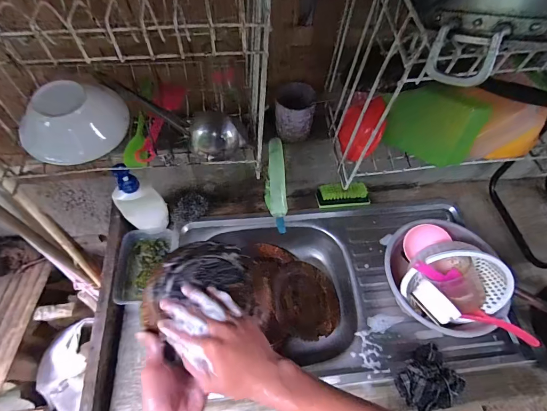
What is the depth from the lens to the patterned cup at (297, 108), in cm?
66.7
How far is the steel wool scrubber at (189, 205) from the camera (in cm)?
78.2
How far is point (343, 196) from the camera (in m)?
0.802
